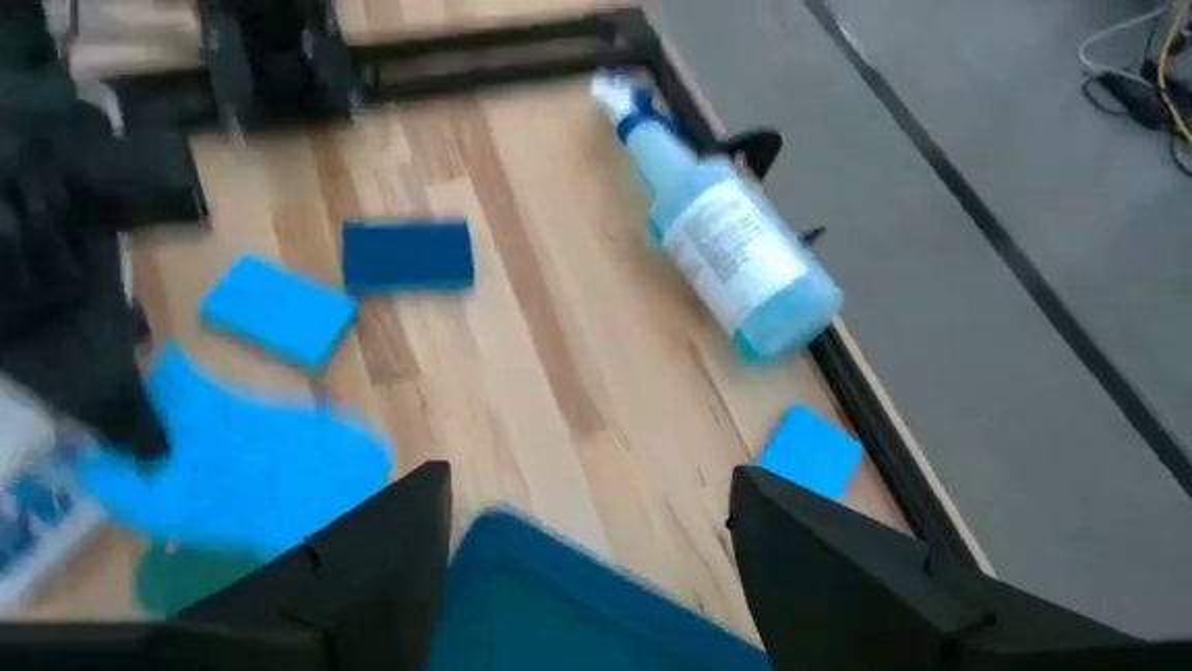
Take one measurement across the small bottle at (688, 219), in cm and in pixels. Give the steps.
Actual size ≈ 8.3 cm
Opposite edges: (658, 244), (742, 177)
Size in pixels = √((742 − 658)² + (244 − 177)²) = 107 px
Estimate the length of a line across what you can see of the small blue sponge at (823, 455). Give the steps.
Actual size ≈ 6.6 cm
Opposite edges: (775, 431), (854, 471)
Size in pixels = √((854 − 775)² + (471 − 431)²) = 89 px
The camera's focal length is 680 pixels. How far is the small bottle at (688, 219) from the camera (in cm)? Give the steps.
Distance from the camera = focal length × actual size ÷ size in pixels = 680 × 8.3 ÷ 107 = 52.7 cm
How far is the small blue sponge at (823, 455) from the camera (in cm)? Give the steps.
Distance from the camera = focal length × actual size ÷ size in pixels = 680 × 6.6 ÷ 89 = 50.4 cm
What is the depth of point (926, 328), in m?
1.736
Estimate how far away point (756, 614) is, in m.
0.095
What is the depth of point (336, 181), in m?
0.596
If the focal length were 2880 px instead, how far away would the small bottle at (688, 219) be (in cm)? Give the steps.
Distance from the camera = focal length × actual size ÷ size in pixels = 2880 × 8.3 ÷ 107 = 223.4 cm
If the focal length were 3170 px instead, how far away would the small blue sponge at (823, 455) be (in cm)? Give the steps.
Distance from the camera = focal length × actual size ÷ size in pixels = 3170 × 6.6 ÷ 89 = 235.1 cm
